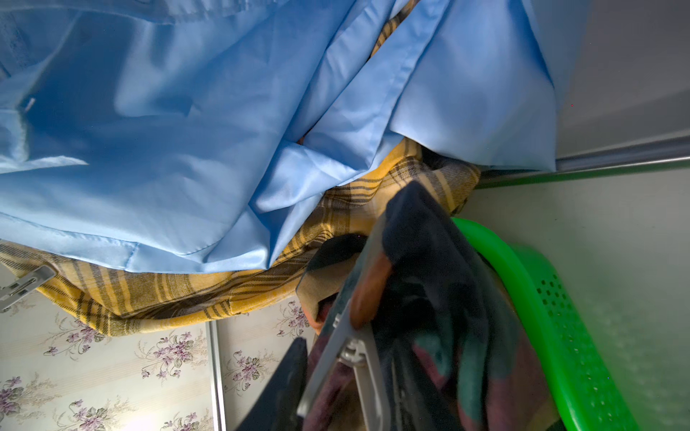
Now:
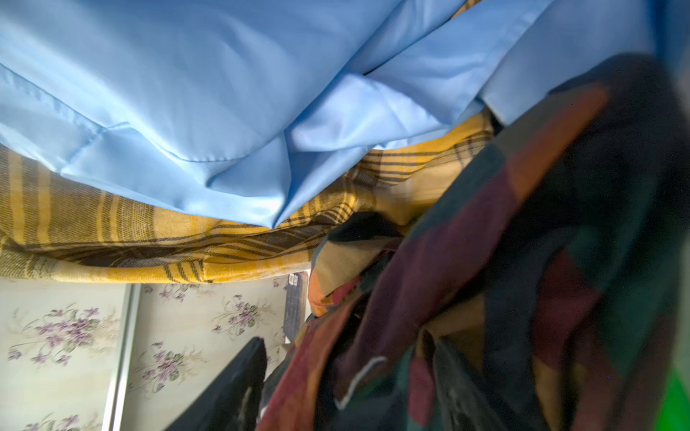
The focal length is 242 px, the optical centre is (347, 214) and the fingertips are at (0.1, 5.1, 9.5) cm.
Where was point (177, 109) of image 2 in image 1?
[166, 227]
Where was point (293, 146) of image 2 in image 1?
[261, 210]
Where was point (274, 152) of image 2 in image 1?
[245, 222]
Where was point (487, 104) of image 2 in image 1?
[403, 134]
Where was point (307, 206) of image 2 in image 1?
[295, 241]
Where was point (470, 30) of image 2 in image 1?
[371, 82]
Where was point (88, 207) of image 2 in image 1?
[149, 282]
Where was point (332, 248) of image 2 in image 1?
[309, 277]
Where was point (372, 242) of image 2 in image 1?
[345, 264]
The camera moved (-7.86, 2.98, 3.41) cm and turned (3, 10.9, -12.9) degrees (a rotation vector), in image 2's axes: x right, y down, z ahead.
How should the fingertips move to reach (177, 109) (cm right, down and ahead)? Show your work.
Match in image 1: (166, 227)
Lens distortion: small
Without the rotation = (166, 227) rotated by (-3, -10.9, 12.9) degrees = (82, 189)
Shift in x = 82 - 177 = -95 px
Pixels from centre = 82 - 347 = -265 px
Depth = (focal length * move right - pixels from centre * move ahead) / shift = (242 * (-7.86) - (-265) * 3.41) / (-95) = (-1902.12 - (-903.65)) / (-95) = -998.47 / (-95) = 10.5 cm
Right of the camera ≈ -7.4 cm
Down from the camera ≈ -4.3 cm
Offset = (right, down, depth) - fingertips = (-7.4, -4.3, 10.5) - (0.1, 5.1, 9.5) = (-7.5, -9.4, 1.0) cm
Between the fingers? no
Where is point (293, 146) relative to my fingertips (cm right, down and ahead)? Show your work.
Match in image 1: (261, 210)
Lens distortion: small
Without the rotation = (261, 210) rotated by (-3, -10.9, 12.9) degrees = (207, 196)
Shift in x = 207 - 293 = -86 px
Pixels from centre = 207 - 347 = -140 px
Depth = (focal length * move right - pixels from centre * move ahead) / shift = (242 * (-7.86) - (-140) * 3.41) / (-86) = (-1902.12 - (-477.4)) / (-86) = -1424.72 / (-86) = 16.6 cm
Right of the camera ≈ -3.7 cm
Down from the camera ≈ -4.4 cm
Offset = (right, down, depth) - fingertips = (-3.7, -4.4, 16.6) - (0.1, 5.1, 9.5) = (-3.8, -9.5, 7.1) cm
Between the fingers? no
